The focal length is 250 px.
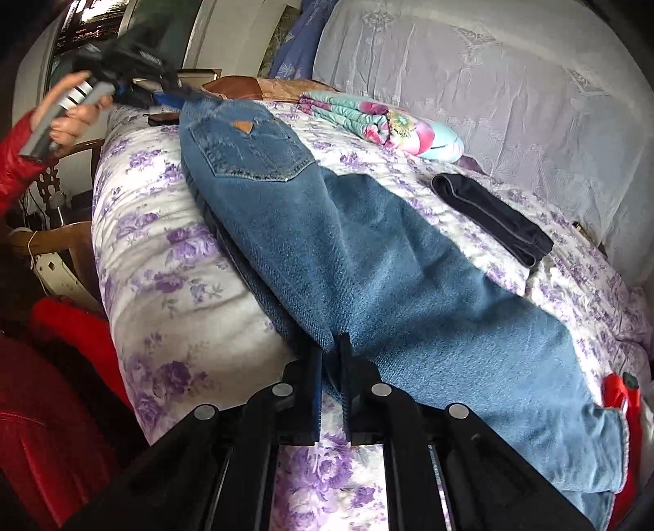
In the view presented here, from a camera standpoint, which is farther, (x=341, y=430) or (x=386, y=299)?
(x=386, y=299)

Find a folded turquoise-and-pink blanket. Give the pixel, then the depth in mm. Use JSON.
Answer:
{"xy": [384, 119], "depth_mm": 524}

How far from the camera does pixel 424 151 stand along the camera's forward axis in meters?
0.62

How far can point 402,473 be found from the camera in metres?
0.04

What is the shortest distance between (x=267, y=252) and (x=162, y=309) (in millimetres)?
67

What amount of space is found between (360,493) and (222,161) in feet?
0.78

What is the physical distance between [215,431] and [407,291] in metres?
0.13

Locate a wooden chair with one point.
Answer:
(61, 241)

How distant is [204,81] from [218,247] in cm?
170.7

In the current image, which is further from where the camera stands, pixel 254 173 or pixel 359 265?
pixel 254 173

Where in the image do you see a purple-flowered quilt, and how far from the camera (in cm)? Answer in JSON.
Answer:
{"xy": [172, 262], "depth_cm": 13.6}

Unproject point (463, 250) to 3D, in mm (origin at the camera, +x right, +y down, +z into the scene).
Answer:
(163, -34, 274)

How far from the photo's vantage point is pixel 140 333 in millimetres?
101

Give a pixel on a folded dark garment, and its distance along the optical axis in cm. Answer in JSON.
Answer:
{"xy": [491, 213], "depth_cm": 38.5}

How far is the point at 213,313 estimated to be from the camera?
11.9 cm

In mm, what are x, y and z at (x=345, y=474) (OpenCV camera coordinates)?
(7, 82, 81)

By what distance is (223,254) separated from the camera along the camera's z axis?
0.505 feet

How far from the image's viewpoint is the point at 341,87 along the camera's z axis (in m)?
0.98

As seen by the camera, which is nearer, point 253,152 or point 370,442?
point 370,442

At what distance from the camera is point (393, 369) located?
0.12 meters

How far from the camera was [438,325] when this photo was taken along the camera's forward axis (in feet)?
0.44
